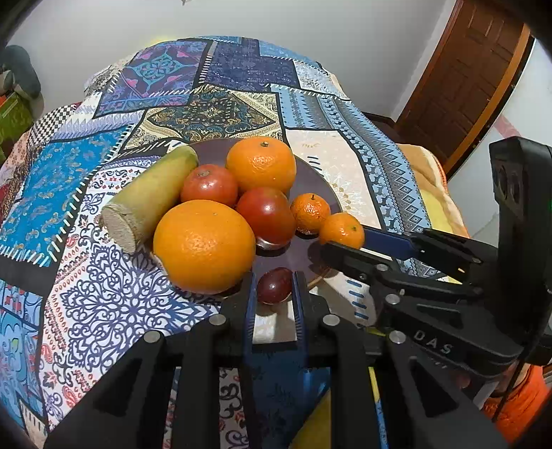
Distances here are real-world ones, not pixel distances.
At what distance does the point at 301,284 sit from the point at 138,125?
33.3 cm

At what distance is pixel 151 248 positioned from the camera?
13.7 cm

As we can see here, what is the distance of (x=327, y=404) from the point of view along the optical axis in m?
0.11

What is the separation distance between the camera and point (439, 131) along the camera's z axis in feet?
4.65

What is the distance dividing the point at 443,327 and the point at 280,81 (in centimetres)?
47.1

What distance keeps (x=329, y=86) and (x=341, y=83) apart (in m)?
1.34

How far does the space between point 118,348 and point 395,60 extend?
87.08 inches

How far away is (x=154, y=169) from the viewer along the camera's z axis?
0.14 m

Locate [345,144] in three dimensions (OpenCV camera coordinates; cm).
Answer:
(10.3, -11.9, 29.9)

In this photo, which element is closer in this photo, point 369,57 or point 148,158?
point 148,158

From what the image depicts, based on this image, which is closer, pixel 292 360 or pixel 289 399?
pixel 289 399

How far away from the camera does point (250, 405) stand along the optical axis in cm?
10.0

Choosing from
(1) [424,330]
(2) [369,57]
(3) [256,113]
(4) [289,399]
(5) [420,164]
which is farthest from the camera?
(2) [369,57]

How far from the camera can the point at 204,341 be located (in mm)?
64

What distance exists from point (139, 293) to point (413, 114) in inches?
93.63

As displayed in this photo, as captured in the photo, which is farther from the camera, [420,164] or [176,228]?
[420,164]

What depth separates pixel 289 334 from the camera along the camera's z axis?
0.474ft

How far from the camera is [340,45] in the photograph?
1.11 meters

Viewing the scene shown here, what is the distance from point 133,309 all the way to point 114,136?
279 mm

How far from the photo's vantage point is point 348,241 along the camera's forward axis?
0.471 ft

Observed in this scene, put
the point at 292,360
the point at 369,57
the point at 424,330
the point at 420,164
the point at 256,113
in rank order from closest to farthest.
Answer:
the point at 424,330 → the point at 292,360 → the point at 420,164 → the point at 256,113 → the point at 369,57

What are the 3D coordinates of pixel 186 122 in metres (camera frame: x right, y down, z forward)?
(-0.127, -0.145, 0.265)

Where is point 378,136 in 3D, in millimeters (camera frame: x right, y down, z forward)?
(175, -150, 321)
